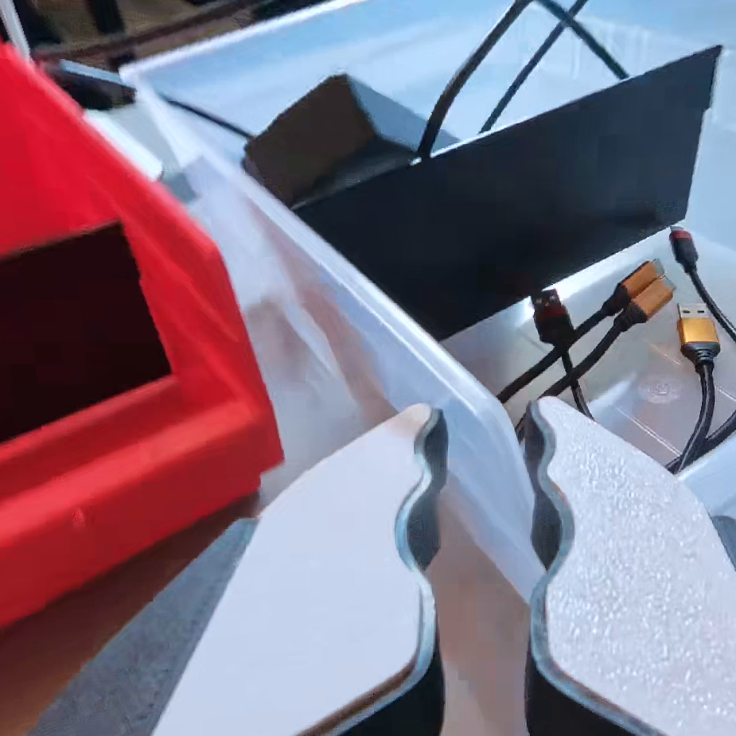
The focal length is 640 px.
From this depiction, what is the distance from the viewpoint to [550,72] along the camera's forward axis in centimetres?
35.8

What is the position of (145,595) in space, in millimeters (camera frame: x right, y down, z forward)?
(-76, 82, 237)

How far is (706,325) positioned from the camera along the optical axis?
0.24m

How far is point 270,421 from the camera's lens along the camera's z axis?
0.23 m

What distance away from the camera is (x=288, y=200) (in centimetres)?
23.7

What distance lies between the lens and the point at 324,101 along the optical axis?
0.781 feet

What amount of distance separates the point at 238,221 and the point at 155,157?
29.9cm

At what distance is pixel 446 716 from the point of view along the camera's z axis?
0.18 metres

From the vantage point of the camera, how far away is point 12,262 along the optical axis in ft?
0.88

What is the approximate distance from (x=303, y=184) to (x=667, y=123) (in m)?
0.14

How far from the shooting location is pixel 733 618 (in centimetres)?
6.8

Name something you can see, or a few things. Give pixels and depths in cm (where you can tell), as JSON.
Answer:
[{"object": "cables", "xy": [699, 341]}, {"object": "black panel", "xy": [516, 217], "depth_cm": 24.1}, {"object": "black hub", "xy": [335, 138], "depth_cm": 23.5}]

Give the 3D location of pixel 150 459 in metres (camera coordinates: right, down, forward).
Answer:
(-0.066, 0.031, 0.220)
